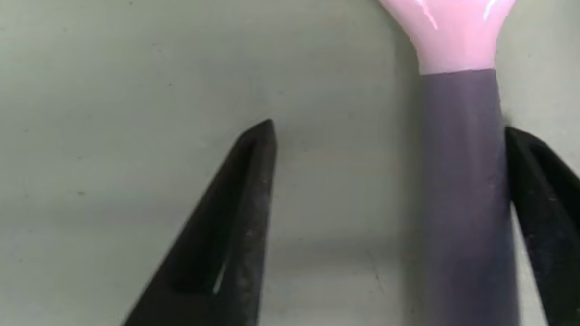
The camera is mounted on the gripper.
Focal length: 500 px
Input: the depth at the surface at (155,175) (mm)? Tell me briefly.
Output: Measured from the camera, the surface at (155,175) is 133 mm away.
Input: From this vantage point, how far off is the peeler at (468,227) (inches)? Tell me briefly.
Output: In camera coordinates, the peeler at (468,227) has a depth of 4 in.
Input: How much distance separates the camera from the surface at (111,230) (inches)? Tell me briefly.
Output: Measured from the camera, the surface at (111,230) is 5 in away.
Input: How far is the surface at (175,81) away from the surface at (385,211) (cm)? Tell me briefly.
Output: Measured point to point, the surface at (175,81) and the surface at (385,211) are 6 cm apart.
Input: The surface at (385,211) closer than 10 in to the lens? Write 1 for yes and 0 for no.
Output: 1
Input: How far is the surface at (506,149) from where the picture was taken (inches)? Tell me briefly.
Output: The z-distance from the camera to the surface at (506,149) is 4 in.
